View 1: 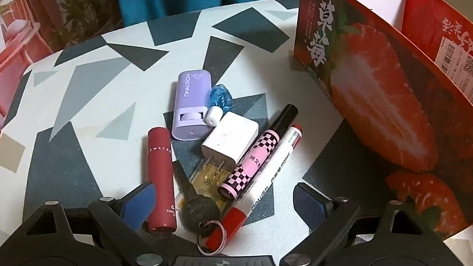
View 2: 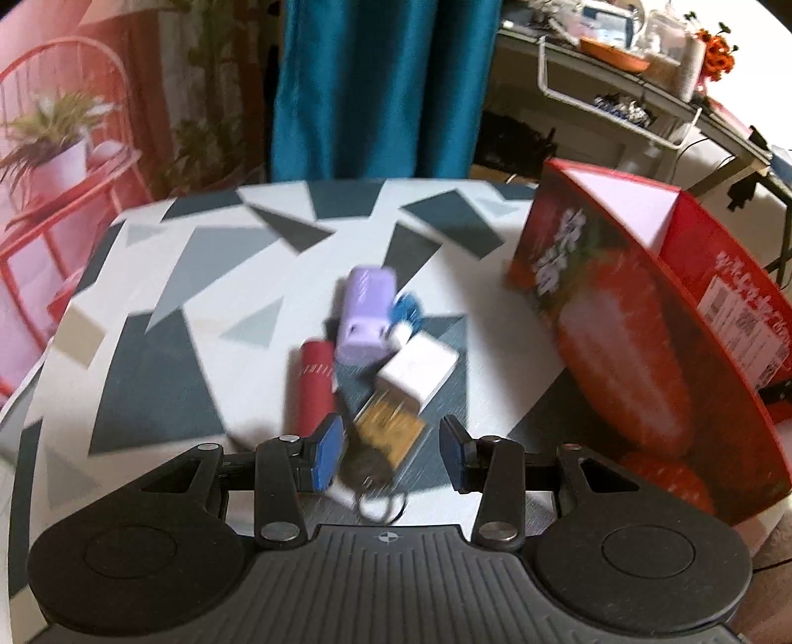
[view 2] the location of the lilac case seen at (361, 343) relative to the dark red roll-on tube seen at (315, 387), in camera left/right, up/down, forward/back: 2.7 centimeters right, 2.8 centimeters up and 2.5 centimeters forward
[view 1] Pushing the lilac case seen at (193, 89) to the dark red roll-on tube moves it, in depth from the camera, closer
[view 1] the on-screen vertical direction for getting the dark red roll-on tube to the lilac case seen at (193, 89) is up
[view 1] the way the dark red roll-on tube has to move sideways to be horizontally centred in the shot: right.
